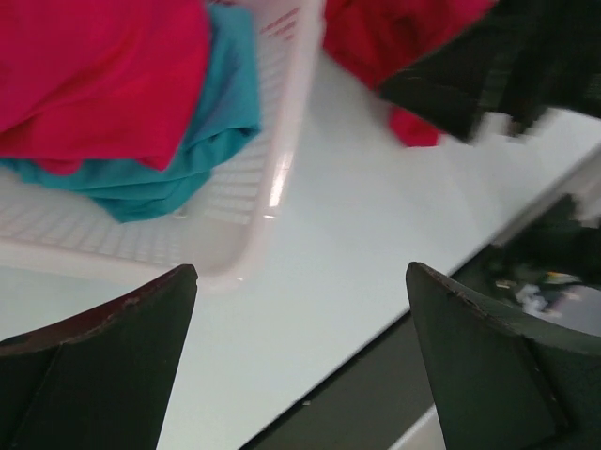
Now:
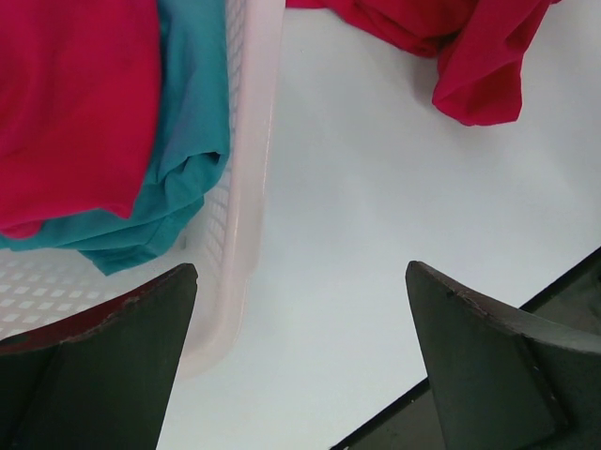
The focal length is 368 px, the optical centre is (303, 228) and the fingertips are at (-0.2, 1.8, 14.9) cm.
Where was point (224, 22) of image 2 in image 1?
[257, 41]
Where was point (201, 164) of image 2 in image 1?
[230, 138]
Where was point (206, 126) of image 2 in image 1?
[246, 108]
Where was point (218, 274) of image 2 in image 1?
[245, 220]
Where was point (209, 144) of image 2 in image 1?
[248, 121]
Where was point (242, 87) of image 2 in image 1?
[285, 84]
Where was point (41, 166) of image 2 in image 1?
[104, 113]
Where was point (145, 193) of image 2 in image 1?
[178, 154]
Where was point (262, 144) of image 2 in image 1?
[294, 126]
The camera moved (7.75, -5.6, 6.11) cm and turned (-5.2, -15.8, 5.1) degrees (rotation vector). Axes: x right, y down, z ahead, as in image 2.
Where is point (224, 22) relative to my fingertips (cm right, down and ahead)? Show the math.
In image 1: (257, 41)
Lens distortion: small
Without the rotation = (257, 41) rotated by (5.2, 15.8, -5.1) degrees = (340, -2)
Shift in x = 340 - 224 = 116 px
Pixels from centre = 340 - 303 = 37 px
Depth = (focal length · move right - pixels from centre · move ahead) / shift = (368 · 7.75 - 37 · 6.11) / 116 = (2852 - 226.07) / 116 = 2625.93 / 116 = 22.6 cm
Right of the camera ≈ -4.9 cm
Down from the camera ≈ -12.8 cm
From the fingertips = (right, down, depth) - fingertips = (-4.9, -12.8, 22.6) - (-0.2, 1.8, 14.9) = (-4.7, -14.6, 7.7) cm
Between the fingers? no
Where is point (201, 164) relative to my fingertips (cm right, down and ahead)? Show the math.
In image 1: (230, 138)
Lens distortion: small
Without the rotation = (230, 138) rotated by (5.2, 15.8, -5.1) degrees = (323, 106)
Shift in x = 323 - 201 = 122 px
Pixels from centre = 323 - 303 = 20 px
Depth = (focal length · move right - pixels from centre · move ahead) / shift = (368 · 7.75 - 20 · 6.11) / 122 = (2852 - 122.2) / 122 = 2729.8 / 122 = 22.4 cm
Right of the camera = (x - centre x) · depth / focal length = (201 - 303) · 22.4 / 368 = -6.2 cm
Down from the camera = (y - centre y) · depth / focal length = (164 - 228) · 22.4 / 368 = -3.9 cm
From the fingertips = (right, down, depth) - fingertips = (-6.2, -3.9, 22.4) - (-0.2, 1.8, 14.9) = (-6.0, -5.7, 7.5) cm
Between the fingers? no
